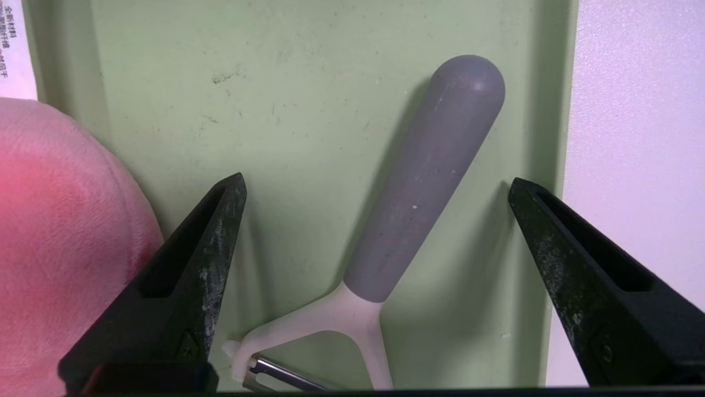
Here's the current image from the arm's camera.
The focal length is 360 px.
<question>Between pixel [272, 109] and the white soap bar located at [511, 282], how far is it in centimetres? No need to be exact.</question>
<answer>I don't see any white soap bar in this image.</answer>
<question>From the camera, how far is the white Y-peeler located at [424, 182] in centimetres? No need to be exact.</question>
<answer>Close to 11 centimeters.</answer>
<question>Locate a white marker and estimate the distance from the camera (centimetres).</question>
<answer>I can't see the white marker here.</answer>
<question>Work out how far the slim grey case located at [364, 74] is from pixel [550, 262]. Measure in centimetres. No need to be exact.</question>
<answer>This image doesn't seem to have a slim grey case in it.</answer>
